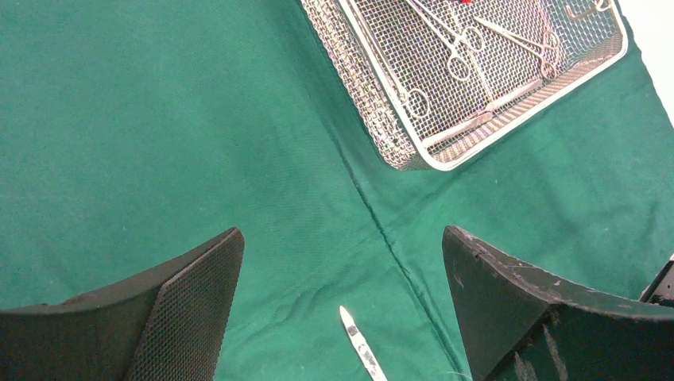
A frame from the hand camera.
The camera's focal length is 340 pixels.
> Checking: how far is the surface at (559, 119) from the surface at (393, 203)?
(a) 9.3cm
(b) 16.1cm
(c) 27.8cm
c
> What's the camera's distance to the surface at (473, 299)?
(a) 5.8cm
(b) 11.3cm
b
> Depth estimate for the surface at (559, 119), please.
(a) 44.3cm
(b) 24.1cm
a
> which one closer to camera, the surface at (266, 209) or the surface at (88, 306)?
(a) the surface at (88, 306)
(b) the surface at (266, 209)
a
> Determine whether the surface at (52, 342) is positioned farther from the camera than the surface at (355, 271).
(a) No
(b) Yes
a
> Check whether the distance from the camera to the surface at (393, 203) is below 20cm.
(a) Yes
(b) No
b
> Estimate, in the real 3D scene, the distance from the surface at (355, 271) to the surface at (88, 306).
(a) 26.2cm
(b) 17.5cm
a
